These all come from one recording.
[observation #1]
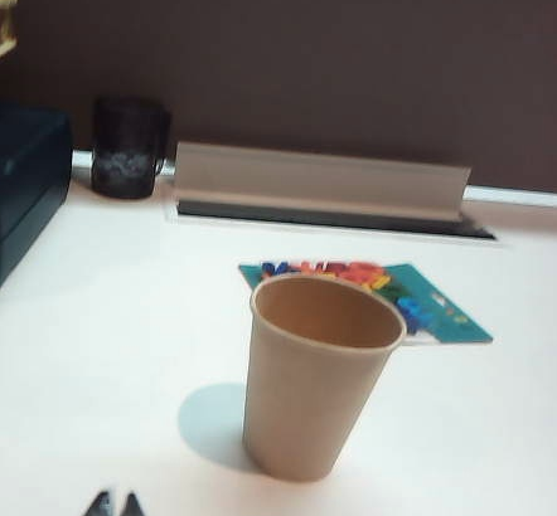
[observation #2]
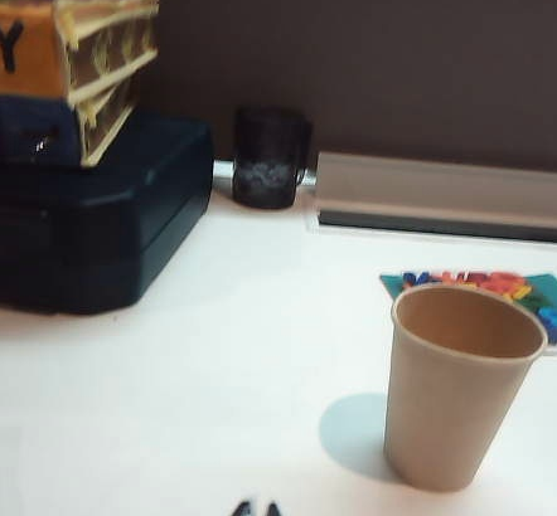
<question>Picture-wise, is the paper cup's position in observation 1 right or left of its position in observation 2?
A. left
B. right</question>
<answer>A</answer>
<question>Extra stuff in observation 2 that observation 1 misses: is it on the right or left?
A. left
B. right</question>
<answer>A</answer>
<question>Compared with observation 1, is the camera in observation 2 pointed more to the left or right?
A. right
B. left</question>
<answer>B</answer>
